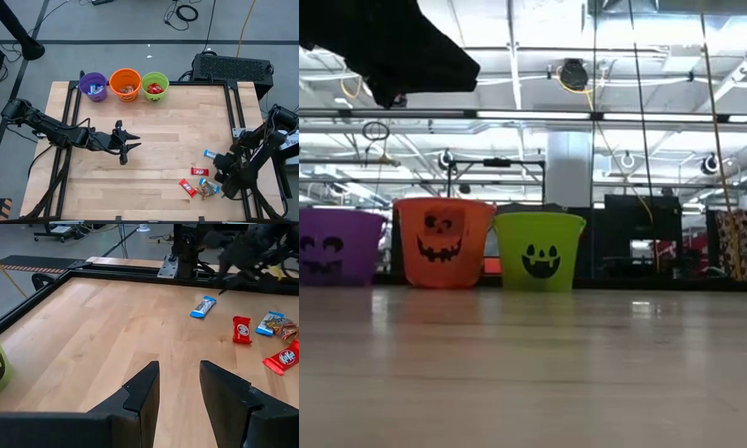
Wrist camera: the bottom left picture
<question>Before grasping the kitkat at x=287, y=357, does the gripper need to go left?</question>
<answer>No</answer>
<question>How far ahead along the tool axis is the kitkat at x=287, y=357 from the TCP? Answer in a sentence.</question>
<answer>In the gripper's forward direction, the gap from the tips to the kitkat at x=287, y=357 measures 22.7 cm.</answer>
